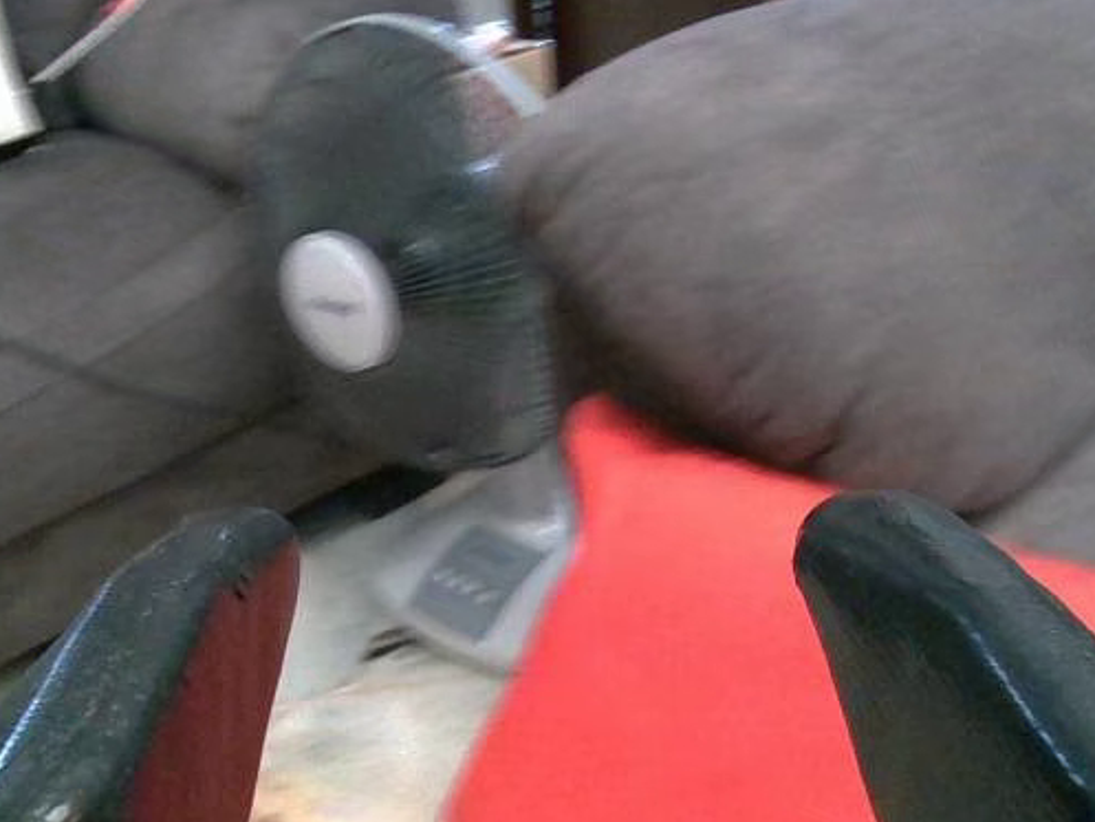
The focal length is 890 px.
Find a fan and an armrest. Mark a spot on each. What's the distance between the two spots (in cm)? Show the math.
Fan: pixel (395, 256), depth: about 59.3 cm
Armrest: pixel (181, 80), depth: about 80.1 cm
Offset across the image: about 30.4 cm
Depth offset = 80.1 - 59.3 = 20.8 cm
Straight-line distance = sqrt(offset across the image^2 + depth offset^2) = sqrt(30.4^2 + 20.8^2) = 36.8 cm
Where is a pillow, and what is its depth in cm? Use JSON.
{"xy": [866, 234], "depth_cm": 32.9}
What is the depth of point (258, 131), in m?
0.664
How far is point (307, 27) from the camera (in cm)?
74.6
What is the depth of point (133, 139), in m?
0.881
